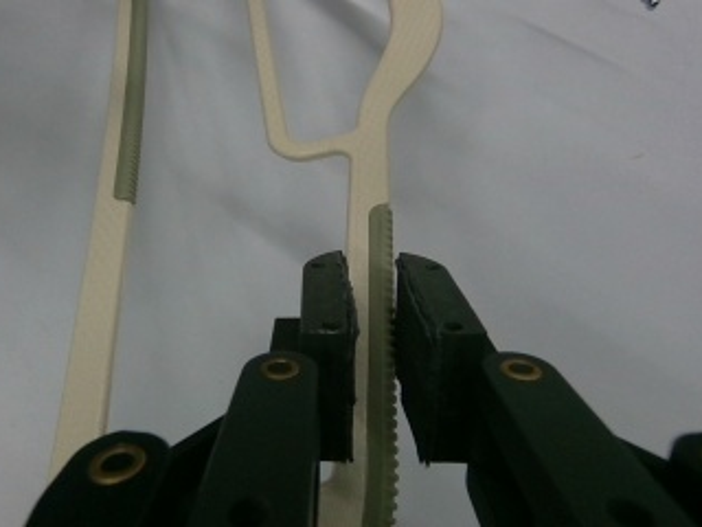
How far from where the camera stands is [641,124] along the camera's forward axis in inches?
8.15

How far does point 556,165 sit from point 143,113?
0.568 feet

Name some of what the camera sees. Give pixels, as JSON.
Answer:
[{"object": "cream hanger", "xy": [380, 141]}]

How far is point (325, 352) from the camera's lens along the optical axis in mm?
76

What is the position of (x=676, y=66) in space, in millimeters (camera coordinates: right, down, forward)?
(147, -89, 221)

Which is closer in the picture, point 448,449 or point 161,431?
point 448,449

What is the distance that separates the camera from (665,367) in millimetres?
164

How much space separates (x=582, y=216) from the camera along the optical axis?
0.188 m

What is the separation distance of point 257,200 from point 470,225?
8.2cm

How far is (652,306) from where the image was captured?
173 millimetres

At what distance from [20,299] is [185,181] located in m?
0.073

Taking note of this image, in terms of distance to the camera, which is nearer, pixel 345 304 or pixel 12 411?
pixel 345 304

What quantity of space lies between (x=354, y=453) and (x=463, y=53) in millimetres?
194

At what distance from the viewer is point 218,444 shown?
5.5 cm

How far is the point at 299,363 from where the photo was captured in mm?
71

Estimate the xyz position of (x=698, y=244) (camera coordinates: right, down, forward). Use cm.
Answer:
(13.0, -0.7, 18.4)

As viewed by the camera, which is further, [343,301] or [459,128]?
[459,128]

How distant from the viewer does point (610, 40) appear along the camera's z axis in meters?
0.227
